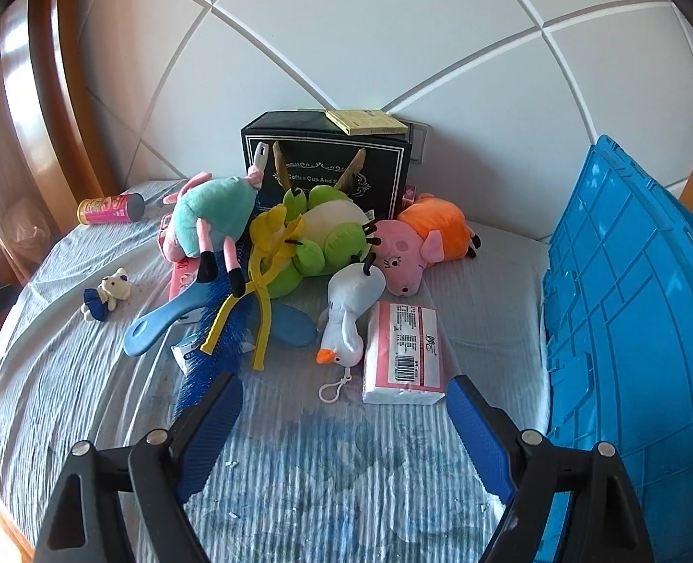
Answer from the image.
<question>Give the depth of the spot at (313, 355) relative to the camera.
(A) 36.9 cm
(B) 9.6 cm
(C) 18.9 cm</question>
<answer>A</answer>
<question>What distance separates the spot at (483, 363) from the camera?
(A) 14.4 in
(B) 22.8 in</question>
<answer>A</answer>
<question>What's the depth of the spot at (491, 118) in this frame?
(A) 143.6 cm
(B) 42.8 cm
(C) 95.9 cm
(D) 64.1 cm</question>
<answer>B</answer>
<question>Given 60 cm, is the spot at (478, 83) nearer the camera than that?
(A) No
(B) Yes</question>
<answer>B</answer>
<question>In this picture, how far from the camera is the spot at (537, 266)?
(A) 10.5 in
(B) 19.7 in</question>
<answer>B</answer>
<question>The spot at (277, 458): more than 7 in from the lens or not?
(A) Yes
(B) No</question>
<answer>A</answer>
